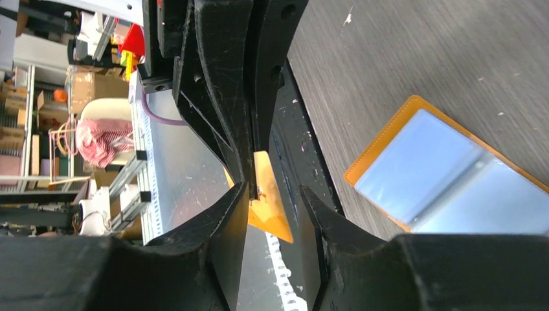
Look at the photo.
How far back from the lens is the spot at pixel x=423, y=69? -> 27.3 cm, roughly.
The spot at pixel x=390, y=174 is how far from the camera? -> 25.3 cm or so.
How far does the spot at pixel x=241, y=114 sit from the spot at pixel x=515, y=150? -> Best guess: 22.1 cm.
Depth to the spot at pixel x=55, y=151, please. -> I'd estimate 322.0 cm.
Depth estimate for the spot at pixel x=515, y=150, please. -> Roughly 22.0 cm.
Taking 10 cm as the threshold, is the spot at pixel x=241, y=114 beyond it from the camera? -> yes
